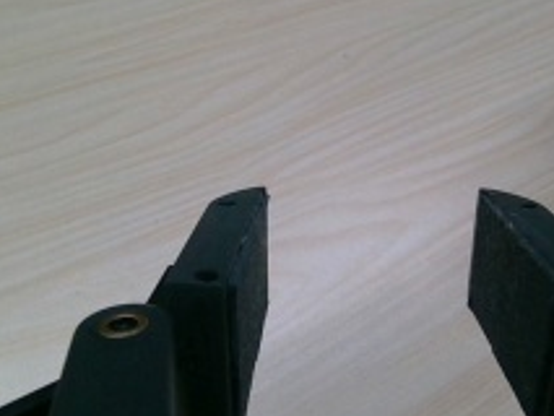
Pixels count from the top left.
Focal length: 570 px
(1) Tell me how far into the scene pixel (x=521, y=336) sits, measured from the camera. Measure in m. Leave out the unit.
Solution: 0.088
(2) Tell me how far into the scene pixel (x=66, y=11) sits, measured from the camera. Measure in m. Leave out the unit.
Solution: 0.370
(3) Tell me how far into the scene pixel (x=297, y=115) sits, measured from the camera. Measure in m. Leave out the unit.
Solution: 0.314
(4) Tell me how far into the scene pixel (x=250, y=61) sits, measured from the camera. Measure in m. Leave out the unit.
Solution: 0.345
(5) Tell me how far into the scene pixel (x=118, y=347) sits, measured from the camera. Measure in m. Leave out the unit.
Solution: 0.072
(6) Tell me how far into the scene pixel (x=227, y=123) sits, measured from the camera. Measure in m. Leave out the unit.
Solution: 0.309
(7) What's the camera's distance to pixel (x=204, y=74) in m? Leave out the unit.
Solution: 0.335
